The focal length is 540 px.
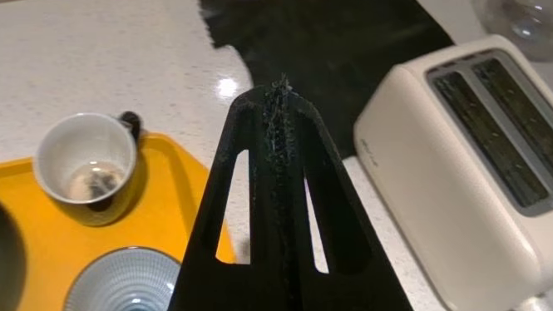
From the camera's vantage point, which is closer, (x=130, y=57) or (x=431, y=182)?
(x=431, y=182)

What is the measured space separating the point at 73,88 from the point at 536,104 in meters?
0.478

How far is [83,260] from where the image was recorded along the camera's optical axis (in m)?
0.516

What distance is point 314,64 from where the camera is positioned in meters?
0.676

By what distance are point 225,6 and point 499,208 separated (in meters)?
0.428

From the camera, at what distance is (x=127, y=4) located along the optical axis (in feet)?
2.221

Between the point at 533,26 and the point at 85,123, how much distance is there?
0.536 meters

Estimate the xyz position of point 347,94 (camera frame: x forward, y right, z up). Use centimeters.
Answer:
(66.2, 8.4, 7.5)

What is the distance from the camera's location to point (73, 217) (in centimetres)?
50.9

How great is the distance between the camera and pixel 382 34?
0.715 meters

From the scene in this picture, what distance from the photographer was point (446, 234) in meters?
0.501

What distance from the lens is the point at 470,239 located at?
1.540 ft

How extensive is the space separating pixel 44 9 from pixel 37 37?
0.148 feet

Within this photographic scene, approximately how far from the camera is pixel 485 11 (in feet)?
2.377

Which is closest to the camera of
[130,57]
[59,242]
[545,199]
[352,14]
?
[545,199]

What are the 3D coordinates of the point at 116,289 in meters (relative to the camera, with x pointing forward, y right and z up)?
(0.476, -0.145, -0.121)

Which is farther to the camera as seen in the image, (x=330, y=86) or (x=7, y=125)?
(x=330, y=86)

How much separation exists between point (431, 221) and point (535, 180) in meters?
0.098

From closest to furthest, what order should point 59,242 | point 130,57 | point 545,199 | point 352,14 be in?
point 545,199 → point 59,242 → point 130,57 → point 352,14

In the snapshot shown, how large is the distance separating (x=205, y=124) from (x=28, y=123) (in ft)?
0.656

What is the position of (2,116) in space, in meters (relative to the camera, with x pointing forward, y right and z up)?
(0.575, -0.310, 0.044)

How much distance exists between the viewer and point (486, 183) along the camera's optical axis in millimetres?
442

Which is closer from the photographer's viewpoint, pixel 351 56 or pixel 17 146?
pixel 17 146
